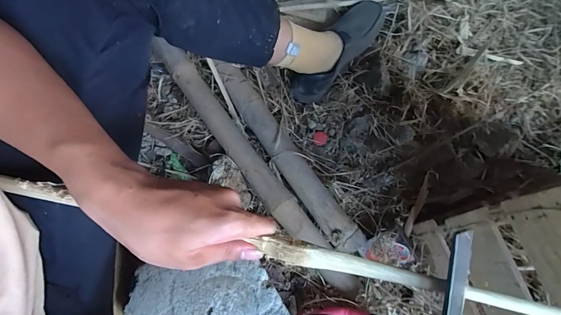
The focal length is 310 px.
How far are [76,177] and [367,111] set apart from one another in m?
0.569

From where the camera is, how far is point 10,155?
0.294m

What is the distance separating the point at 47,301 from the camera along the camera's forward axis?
29.7 centimetres

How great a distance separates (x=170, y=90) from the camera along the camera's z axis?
0.655m

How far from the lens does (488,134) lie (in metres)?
0.643

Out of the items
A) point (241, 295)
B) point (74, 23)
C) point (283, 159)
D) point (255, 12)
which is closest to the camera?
point (74, 23)

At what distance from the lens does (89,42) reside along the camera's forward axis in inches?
12.59

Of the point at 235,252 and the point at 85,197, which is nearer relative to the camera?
the point at 85,197

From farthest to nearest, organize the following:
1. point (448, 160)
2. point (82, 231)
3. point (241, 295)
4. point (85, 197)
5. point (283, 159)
point (448, 160) → point (283, 159) → point (241, 295) → point (82, 231) → point (85, 197)

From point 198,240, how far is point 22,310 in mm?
161

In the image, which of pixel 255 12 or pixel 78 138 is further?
pixel 255 12

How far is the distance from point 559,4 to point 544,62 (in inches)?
6.60

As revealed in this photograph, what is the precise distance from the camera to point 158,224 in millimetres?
233

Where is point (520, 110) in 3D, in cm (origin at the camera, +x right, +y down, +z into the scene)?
(54.2, -10.6, 70.8)

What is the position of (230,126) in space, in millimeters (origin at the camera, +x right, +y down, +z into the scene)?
(-97, -60, 605)

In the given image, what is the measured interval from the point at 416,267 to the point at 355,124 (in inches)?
11.79

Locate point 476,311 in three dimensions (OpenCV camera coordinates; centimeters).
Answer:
(29.2, 23.0, 46.7)

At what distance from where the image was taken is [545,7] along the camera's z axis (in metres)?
0.762

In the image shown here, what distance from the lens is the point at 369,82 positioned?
0.690 m

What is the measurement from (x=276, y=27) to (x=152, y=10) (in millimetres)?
221

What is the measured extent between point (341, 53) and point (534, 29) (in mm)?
507

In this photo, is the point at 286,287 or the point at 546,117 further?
the point at 546,117

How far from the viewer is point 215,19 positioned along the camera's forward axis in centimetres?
44.9
